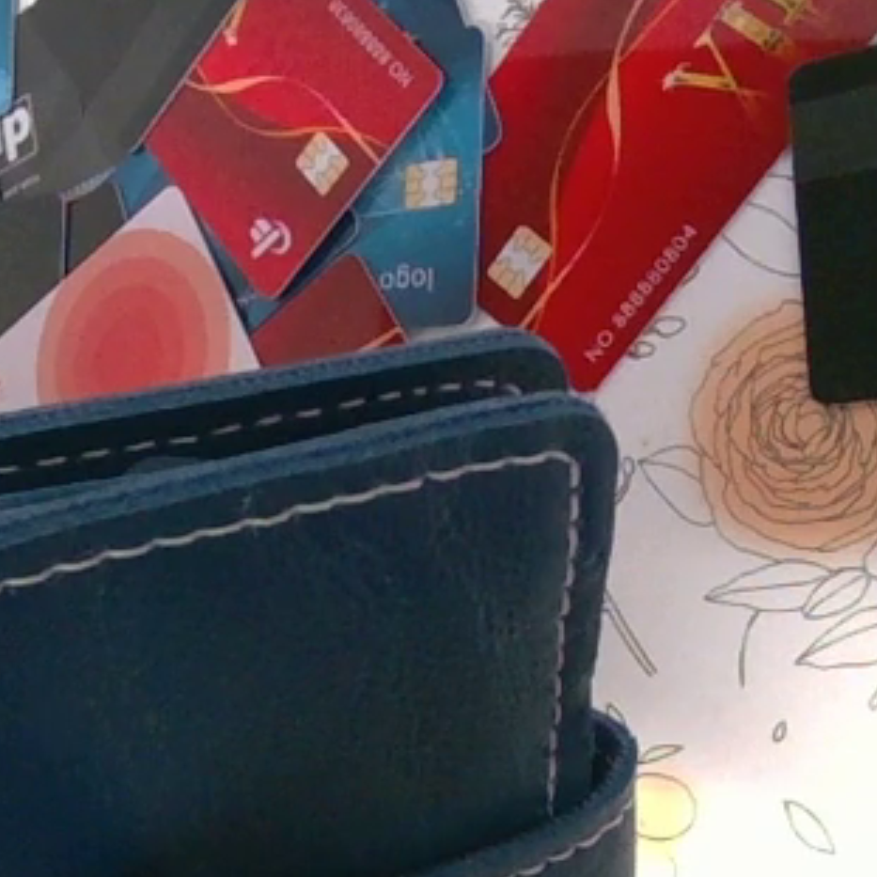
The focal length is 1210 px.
- Estimate the red VIP card @ 314,83's real width, not how big it looks in the image.
- 2.1 inches.
- What's the depth of the red VIP card @ 314,83 in this frame?
- 9.2 inches.
